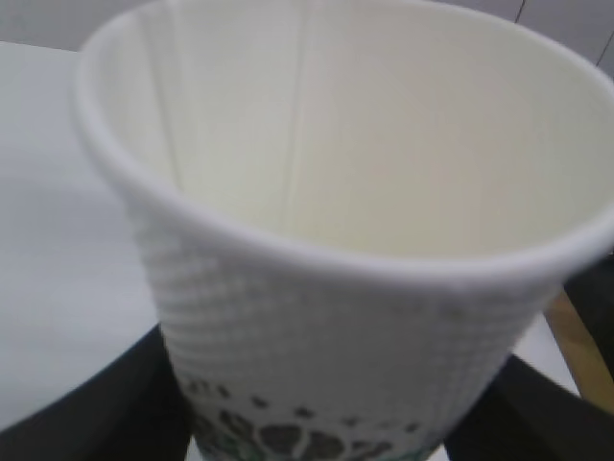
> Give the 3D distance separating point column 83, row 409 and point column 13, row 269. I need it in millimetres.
175
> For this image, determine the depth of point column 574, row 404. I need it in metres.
0.067
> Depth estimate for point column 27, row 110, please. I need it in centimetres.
29.4
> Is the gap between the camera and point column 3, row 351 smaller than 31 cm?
yes
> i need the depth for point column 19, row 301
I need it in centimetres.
19.8
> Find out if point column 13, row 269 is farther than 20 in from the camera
no
